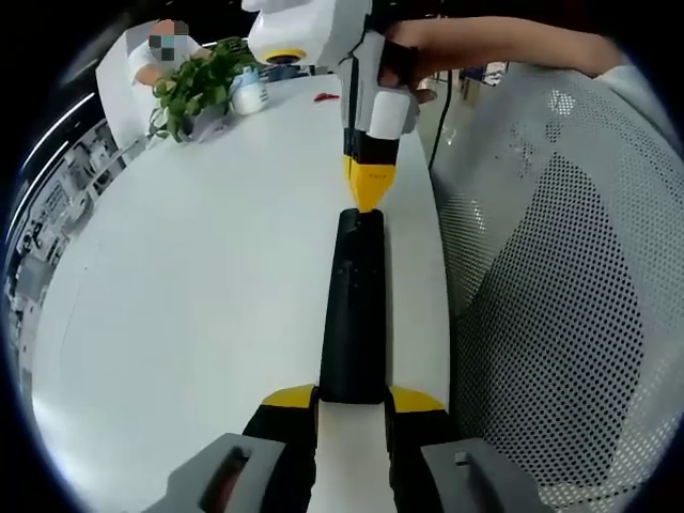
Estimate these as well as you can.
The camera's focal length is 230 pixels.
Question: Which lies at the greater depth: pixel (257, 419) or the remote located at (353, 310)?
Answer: the remote located at (353, 310)

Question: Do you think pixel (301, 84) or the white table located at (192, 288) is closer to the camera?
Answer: the white table located at (192, 288)

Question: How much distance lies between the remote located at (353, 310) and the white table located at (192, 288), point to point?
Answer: approximately 15.3 cm

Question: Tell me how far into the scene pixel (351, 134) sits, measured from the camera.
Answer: approximately 13.7 cm

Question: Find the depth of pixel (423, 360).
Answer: approximately 13.2 cm

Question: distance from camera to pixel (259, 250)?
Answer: approximately 18.8 cm

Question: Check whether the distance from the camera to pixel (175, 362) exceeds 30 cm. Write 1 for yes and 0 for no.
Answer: 0

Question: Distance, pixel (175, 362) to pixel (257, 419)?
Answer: approximately 12.7 cm

